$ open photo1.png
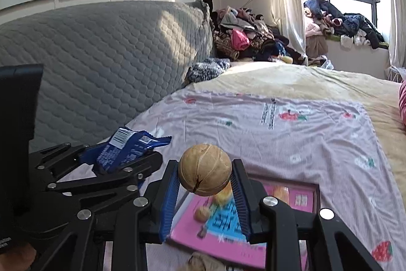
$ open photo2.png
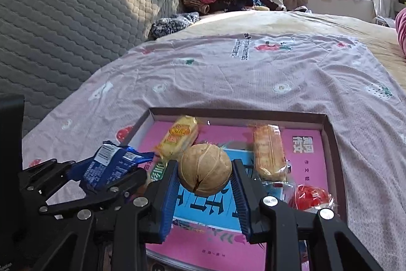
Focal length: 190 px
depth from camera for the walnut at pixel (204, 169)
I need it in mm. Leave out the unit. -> 103
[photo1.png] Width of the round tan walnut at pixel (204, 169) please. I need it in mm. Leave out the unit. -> 32
